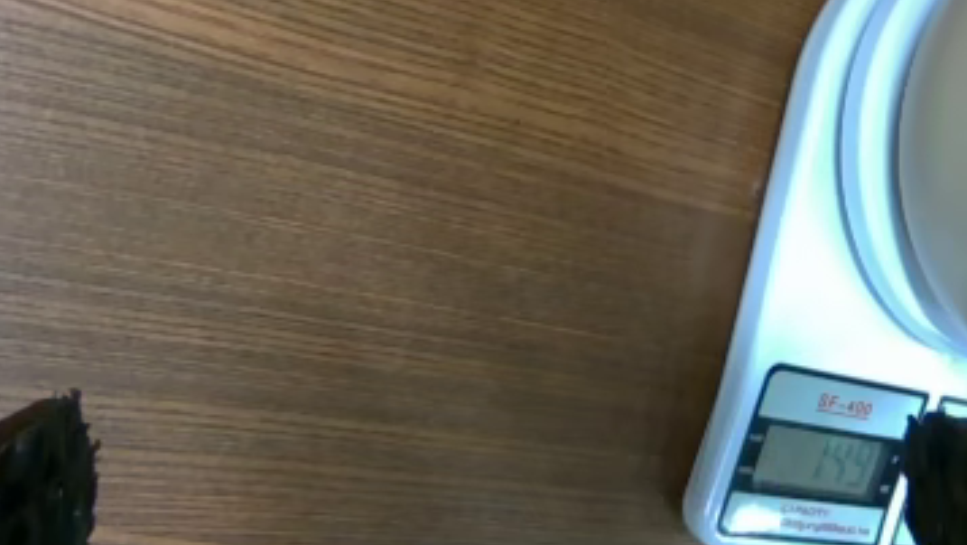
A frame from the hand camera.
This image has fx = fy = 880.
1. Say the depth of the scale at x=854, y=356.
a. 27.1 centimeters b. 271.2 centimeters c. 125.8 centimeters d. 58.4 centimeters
a. 27.1 centimeters
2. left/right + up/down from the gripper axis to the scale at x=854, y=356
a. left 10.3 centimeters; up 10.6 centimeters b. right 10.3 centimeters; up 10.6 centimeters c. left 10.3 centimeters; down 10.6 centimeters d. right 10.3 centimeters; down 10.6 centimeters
d. right 10.3 centimeters; down 10.6 centimeters
